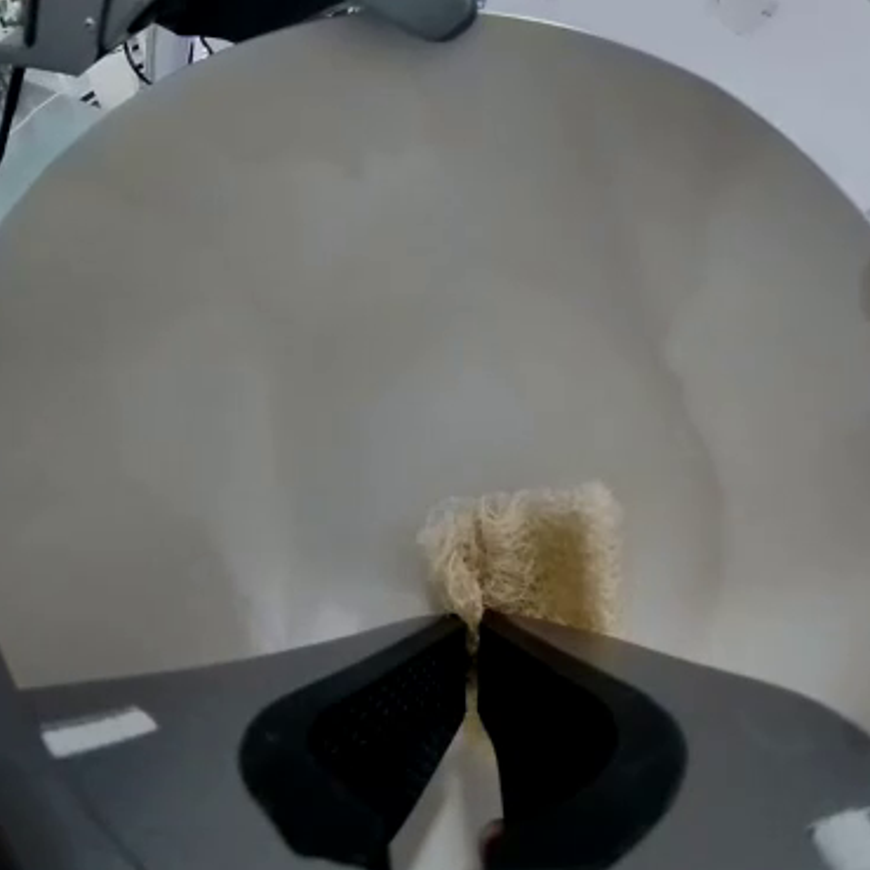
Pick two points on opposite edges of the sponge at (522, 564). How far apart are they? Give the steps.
Actual size ≈ 6.2 cm
Endpoints: (429, 572), (619, 556)
Size in pixels = sqrt((619 - 429)^2 + (572 - 556)^2) = 191 px
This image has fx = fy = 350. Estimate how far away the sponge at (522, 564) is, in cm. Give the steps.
Depth = focal length * actual size / size in pixels = 350 * 6.2 / 191 = 11.4 cm
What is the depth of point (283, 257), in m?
0.104
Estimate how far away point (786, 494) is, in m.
0.117
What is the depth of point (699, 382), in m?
0.115
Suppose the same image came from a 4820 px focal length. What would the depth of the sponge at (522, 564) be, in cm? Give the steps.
Depth = focal length * actual size / size in pixels = 4820 * 6.2 / 191 = 156.5 cm
